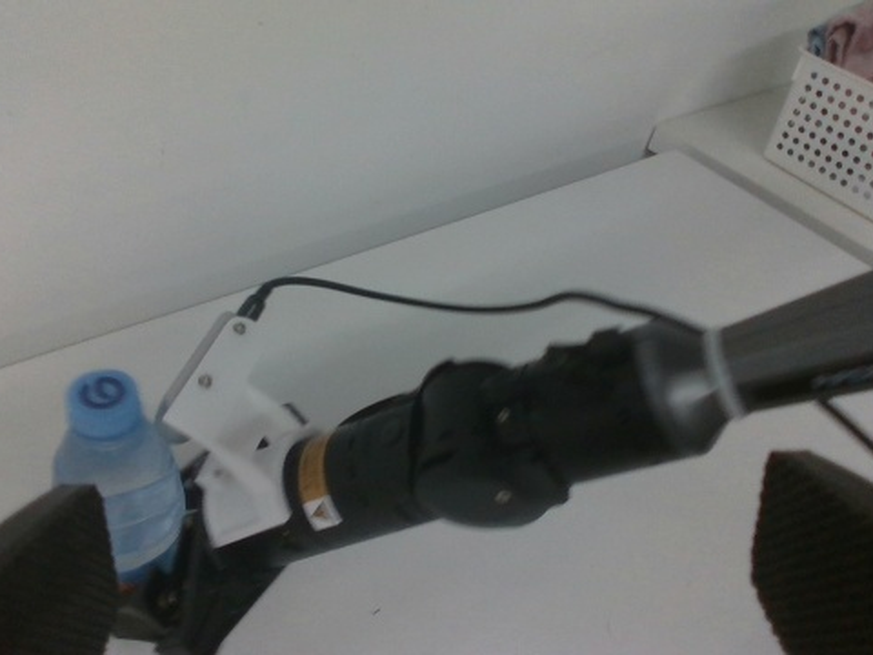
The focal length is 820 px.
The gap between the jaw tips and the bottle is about 32.0 cm.
